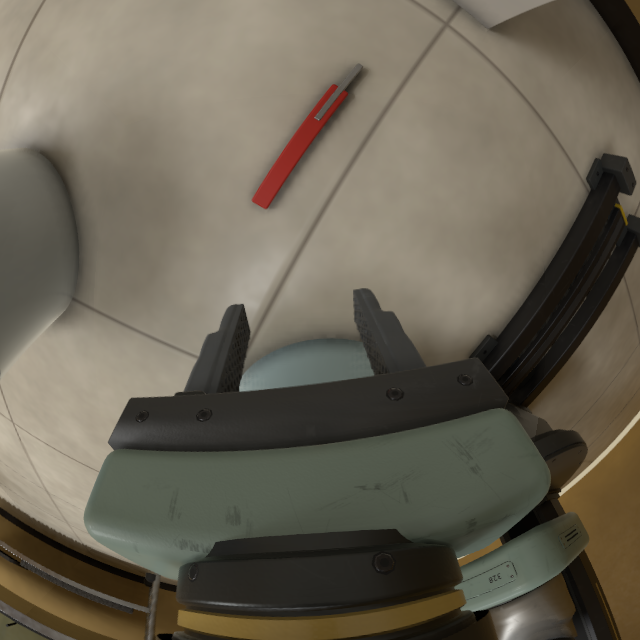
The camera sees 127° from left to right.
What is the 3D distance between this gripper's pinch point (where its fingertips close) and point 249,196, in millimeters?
218

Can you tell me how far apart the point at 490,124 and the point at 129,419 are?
18.24 inches

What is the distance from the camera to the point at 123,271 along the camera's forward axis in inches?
13.21

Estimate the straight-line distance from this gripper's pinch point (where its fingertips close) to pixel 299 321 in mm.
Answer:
242

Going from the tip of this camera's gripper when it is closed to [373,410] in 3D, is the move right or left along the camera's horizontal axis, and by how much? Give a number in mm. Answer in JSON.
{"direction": "right", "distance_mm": 24}

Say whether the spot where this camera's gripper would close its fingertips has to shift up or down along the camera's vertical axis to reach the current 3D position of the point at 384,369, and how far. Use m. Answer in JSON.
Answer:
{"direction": "down", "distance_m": 0.023}

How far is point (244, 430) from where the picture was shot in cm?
6.5

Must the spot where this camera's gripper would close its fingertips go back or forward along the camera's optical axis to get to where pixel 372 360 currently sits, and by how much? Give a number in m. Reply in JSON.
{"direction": "back", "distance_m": 0.039}

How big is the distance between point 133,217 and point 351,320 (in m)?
0.334

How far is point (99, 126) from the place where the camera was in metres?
0.231

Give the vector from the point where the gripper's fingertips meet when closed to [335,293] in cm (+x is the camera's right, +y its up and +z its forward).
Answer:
(3.2, 3.1, 22.5)

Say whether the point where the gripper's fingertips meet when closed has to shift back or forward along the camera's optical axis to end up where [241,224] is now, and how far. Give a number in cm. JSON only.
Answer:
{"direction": "forward", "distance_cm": 16.5}

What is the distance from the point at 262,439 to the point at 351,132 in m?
0.336

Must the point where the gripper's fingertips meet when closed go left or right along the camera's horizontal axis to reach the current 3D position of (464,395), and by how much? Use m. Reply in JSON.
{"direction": "right", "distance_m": 0.049}

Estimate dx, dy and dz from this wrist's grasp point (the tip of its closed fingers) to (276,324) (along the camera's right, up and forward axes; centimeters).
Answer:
(-5.0, -1.1, 24.0)

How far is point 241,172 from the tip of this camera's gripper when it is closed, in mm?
228

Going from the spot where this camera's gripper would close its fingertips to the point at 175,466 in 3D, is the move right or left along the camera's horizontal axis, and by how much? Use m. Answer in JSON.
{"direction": "left", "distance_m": 0.022}

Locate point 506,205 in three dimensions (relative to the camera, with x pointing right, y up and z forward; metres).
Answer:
(0.276, 0.169, 0.341)

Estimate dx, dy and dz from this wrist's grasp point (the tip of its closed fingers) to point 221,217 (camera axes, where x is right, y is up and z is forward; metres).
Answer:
(-0.108, 0.120, 0.158)

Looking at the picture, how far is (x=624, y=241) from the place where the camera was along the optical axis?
36.3cm
